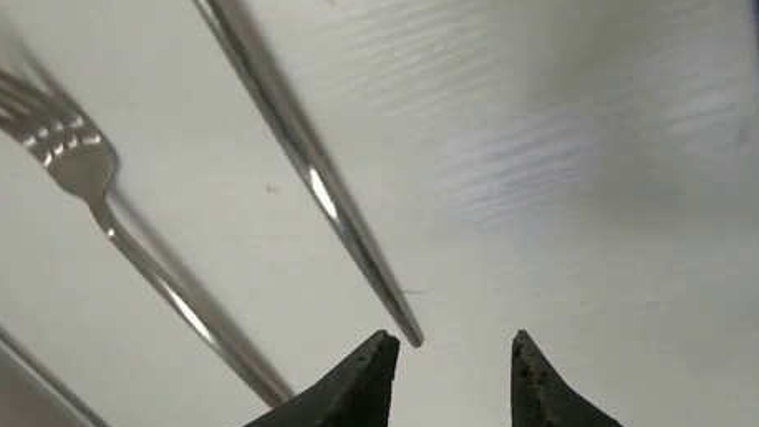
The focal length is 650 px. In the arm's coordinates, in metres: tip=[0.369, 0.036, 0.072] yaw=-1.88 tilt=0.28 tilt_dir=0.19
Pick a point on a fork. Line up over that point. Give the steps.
Fork: pixel (78, 163)
Where the gripper would land: (484, 201)
Offset right in the picture ≈ -0.131 m
Offset up in the picture ≈ 0.006 m
Picture right, in the arm's axes = (cos(yaw), sin(yaw)) = (cos(-1.88), sin(-1.88)) = (-0.304, -0.953)
Picture up, in the arm's axes = (-sin(yaw), cos(yaw)) = (0.953, -0.304)
Move = offset right × picture right + offset up × picture up = -0.131 × (-0.304, -0.953) + 0.006 × (0.953, -0.304) = (0.046, 0.123) m
Goal = tip + move = (0.369, 0.036) + (0.046, 0.123) = (0.415, 0.159) m
Length of the move = √(0.046² + 0.123²) = 0.131 m
Lined up before moving (within 0.02 m)? 0.131 ≥ 0.02, so no
